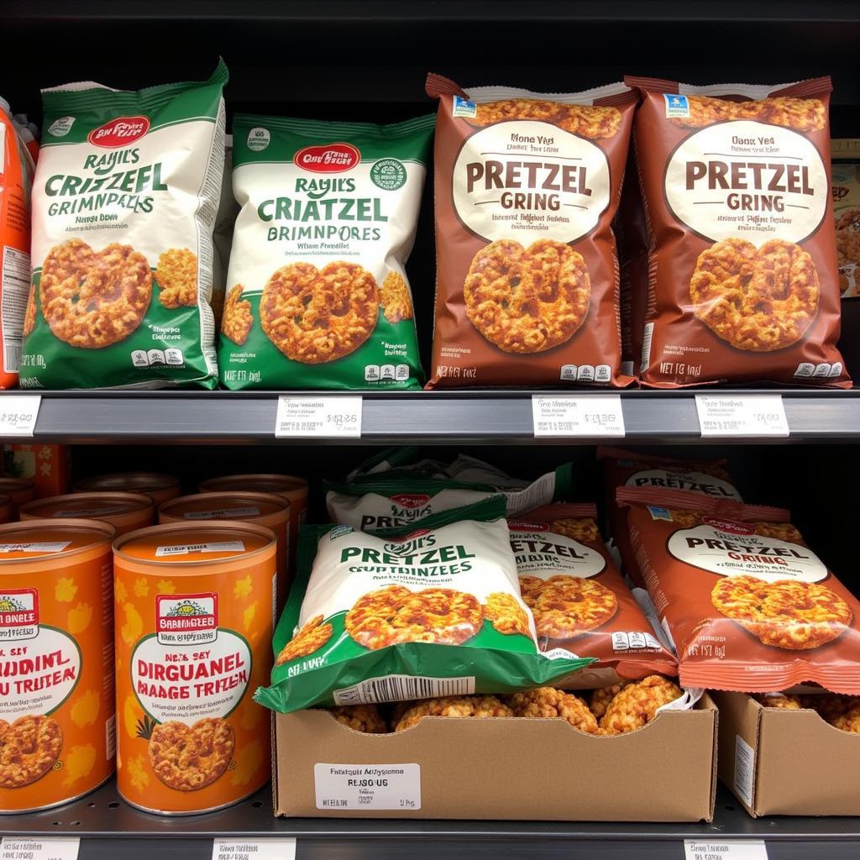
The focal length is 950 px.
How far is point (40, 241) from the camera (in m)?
0.798
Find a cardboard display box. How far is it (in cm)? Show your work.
Position in the image: (500, 768)
Edges: (276, 768), (713, 772)
Span in pixels = √((713 - 276)² + (772 - 768)²) = 437 px
Real span ≈ 32.7 cm
Depth = focal length · real span / span in pixels = 950 · 32.7 / 437 = 71.1 cm
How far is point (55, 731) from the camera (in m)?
0.736
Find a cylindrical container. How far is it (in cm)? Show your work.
Position in the image: (193, 662)
Edges: (186, 812), (199, 523)
Span in pixels = √((199 - 186)² + (812 - 523)²) = 289 px
Real span ≈ 22.0 cm
Depth = focal length · real span / span in pixels = 950 · 22.0 / 289 = 72.3 cm
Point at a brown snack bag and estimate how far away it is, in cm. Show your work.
Position in the image: (527, 234)
Edges: (525, 384), (532, 92)
Span in pixels = √((532 - 525)² + (384 - 92)²) = 292 px
Real span ≈ 24.5 cm
Depth = focal length · real span / span in pixels = 950 · 24.5 / 292 = 79.7 cm
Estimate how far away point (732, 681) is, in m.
0.742
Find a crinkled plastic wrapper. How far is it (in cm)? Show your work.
Position in the image: (407, 615)
Edges: (276, 636), (521, 600)
Span in pixels = √((521 - 276)² + (636 - 600)²) = 248 px
Real span ≈ 19.2 cm
Depth = focal length · real span / span in pixels = 950 · 19.2 / 248 = 73.5 cm
